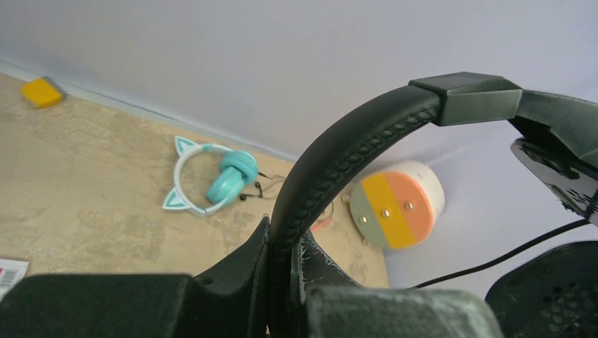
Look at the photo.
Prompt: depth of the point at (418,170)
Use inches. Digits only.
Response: 34.9

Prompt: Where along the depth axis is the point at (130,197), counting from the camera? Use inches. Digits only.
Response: 22.4

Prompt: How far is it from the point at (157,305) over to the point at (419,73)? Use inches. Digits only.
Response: 28.1

